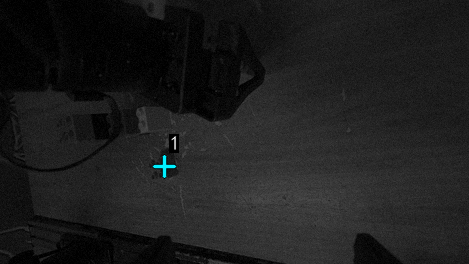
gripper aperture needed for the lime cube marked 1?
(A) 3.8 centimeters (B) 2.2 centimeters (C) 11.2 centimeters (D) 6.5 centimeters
A
